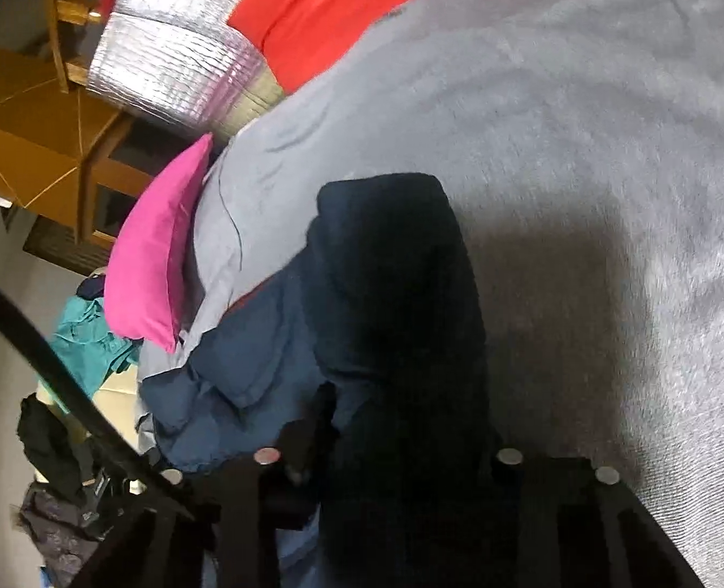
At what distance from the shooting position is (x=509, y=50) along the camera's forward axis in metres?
0.153

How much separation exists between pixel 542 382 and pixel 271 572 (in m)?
0.104

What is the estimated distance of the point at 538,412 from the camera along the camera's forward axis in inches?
4.00

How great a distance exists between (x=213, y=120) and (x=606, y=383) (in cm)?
103.0

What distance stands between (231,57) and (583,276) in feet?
2.935

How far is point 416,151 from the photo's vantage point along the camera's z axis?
0.658ft

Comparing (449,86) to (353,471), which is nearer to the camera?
(353,471)

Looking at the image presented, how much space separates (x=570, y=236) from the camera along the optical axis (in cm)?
11.0

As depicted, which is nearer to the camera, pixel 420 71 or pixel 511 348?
pixel 511 348

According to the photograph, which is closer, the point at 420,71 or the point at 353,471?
the point at 353,471

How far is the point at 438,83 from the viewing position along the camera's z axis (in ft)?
0.661

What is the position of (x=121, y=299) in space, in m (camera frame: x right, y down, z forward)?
(-0.450, 0.006, 0.504)

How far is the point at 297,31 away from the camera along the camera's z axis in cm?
46.1

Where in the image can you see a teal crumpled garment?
(90, 341)

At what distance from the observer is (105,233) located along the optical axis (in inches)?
35.53

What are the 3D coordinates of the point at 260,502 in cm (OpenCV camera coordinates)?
(-2.5, 4.9, 6.5)

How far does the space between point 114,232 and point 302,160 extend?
982mm

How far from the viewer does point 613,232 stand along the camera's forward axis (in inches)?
3.77
